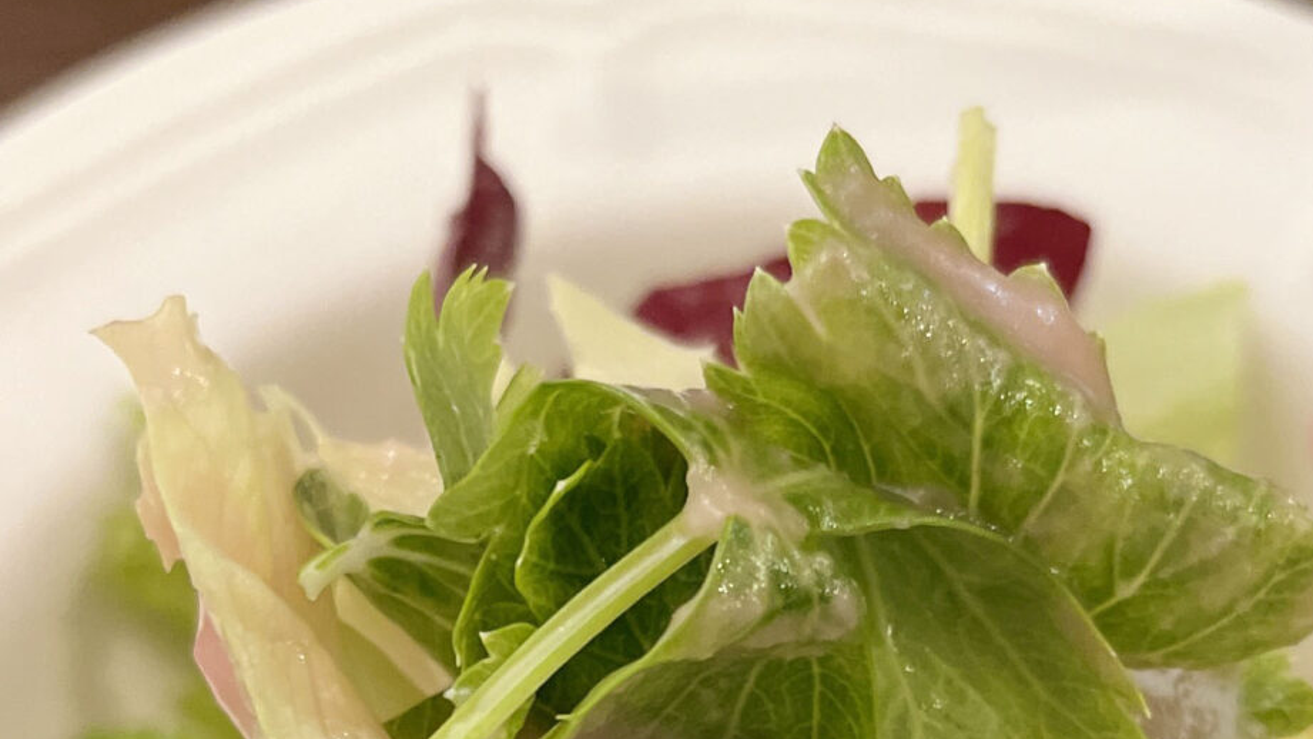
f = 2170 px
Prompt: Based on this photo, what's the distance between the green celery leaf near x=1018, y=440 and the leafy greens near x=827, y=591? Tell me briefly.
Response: Estimated: 0.5 inches.

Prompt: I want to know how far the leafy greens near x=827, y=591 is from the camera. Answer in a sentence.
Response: The camera is 4.7 inches from the leafy greens near x=827, y=591.

